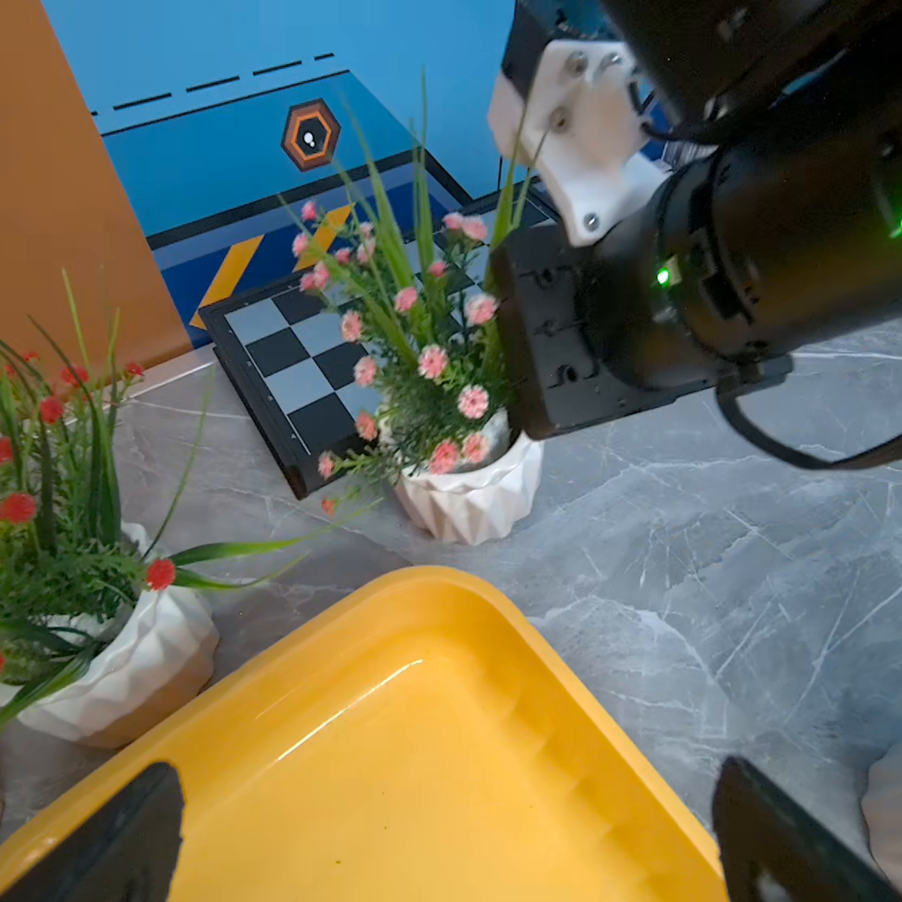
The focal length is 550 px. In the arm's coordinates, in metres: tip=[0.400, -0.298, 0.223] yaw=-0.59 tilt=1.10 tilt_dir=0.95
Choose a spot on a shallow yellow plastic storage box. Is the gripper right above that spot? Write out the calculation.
Shallow yellow plastic storage box: at (432, 818)
Going straight down, the gripper lands at: (430, 864)
Error right in the image ≈ 0.001 m
Error up in the image ≈ 0.018 m
Image right, in the arm's axes = (cos(yaw), sin(yaw)) = (cos(-0.59), sin(-0.59)) = (0.831, -0.556)
Image up, in the arm's axes = (-sin(yaw), cos(yaw)) = (0.556, 0.831)
Move = error right × image right + error up × image up = 0.001 × (0.831, -0.556) + 0.018 × (0.556, 0.831) = (0.011, 0.014) m
Target = tip + move = (0.400, -0.298) + (0.011, 0.014) = (0.411, -0.284) m
Length of the move = √(0.011² + 0.014²) = 0.018 m
Lined up (within 0.02 m)? 0.018 < 0.02, so yes
